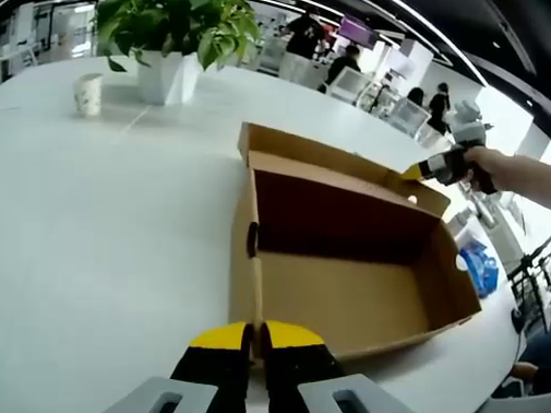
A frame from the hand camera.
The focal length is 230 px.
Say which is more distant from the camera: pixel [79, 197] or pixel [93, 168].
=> Pixel [93, 168]
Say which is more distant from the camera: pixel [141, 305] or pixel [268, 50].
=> Pixel [268, 50]
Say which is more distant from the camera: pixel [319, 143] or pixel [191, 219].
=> Pixel [319, 143]
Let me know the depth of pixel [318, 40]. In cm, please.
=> 220.9 centimeters
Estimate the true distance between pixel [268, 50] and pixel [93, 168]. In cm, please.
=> 301.7 centimeters
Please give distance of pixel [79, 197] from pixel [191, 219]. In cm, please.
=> 15.6 centimeters
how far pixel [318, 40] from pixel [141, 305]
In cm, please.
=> 297.7 centimeters
